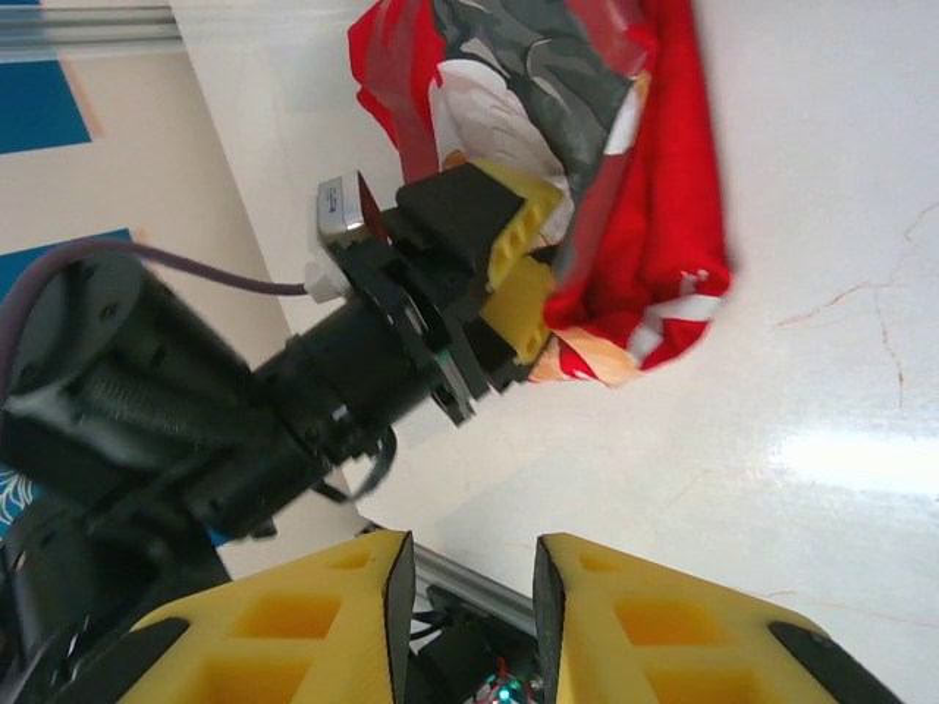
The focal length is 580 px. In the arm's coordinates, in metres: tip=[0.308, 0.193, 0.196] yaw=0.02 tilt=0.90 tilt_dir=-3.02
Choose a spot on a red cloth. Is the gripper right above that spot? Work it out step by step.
Red cloth: at (637, 299)
Where the gripper would land: (902, 279)
Gap right in the picture ≈ -0.086 m
Gap up in the picture ≈ -0.034 m
Picture right, in the arm's axes = (cos(yaw), sin(yaw)) = (cos(0.02), sin(0.02)) = (1.000, 0.020)
Picture up, in the arm's axes = (-sin(yaw), cos(yaw)) = (-0.020, 1.000)
Move = gap right * picture right + gap up * picture up = -0.086 * (1.000, 0.020) + (-0.034) * (-0.020, 1.000) = (-0.085, -0.036) m
New position = tip + move = (0.308, 0.193) + (-0.085, -0.036) = (0.223, 0.157) m
Distance to move = sqrt((-0.085)^2 + (-0.036)^2) = 0.092 m
Lined up (within 0.02 m)? 0.092 >= 0.02, so no
